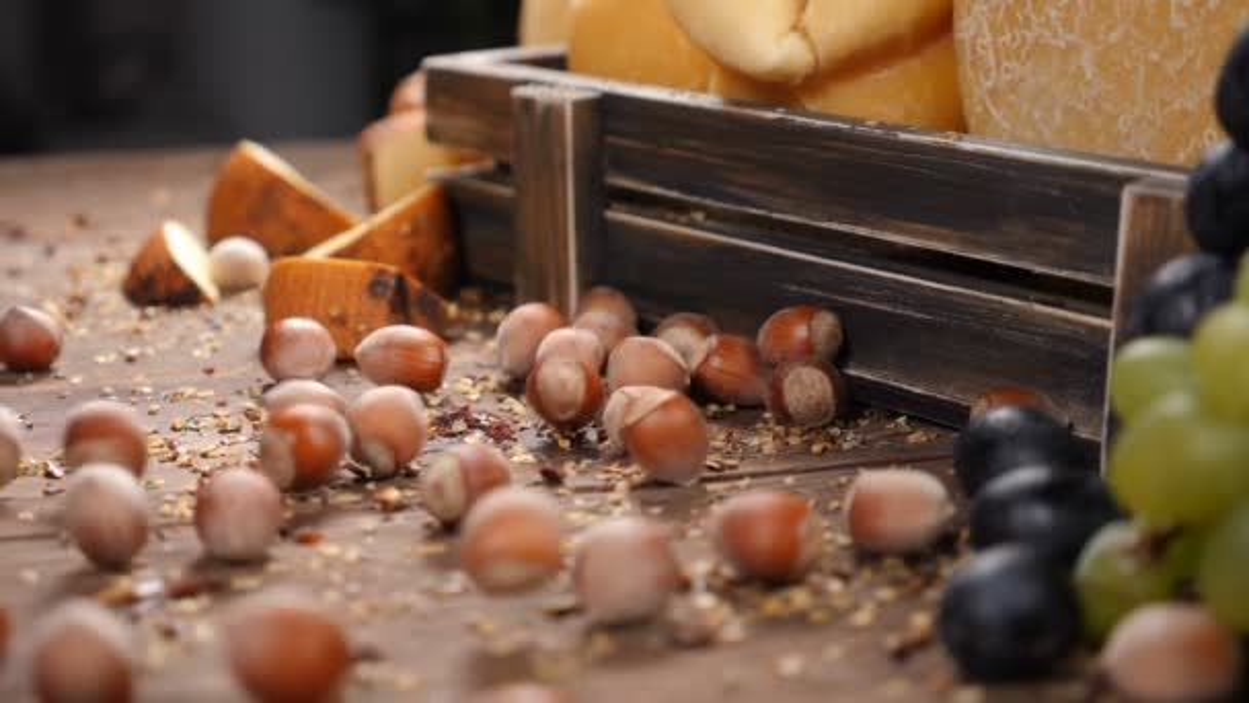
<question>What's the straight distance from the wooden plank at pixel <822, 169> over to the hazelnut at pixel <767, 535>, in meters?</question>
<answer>0.122 m.</answer>
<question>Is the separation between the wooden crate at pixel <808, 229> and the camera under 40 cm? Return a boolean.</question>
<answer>False</answer>
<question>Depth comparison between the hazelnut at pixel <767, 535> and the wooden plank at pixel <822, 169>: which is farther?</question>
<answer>The wooden plank.</answer>
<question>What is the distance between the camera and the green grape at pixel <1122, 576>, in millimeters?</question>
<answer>398 mm.</answer>
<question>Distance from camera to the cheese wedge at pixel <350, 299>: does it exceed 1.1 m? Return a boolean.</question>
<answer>False</answer>
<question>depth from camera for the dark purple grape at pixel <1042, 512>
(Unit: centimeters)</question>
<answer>41.5 cm.</answer>
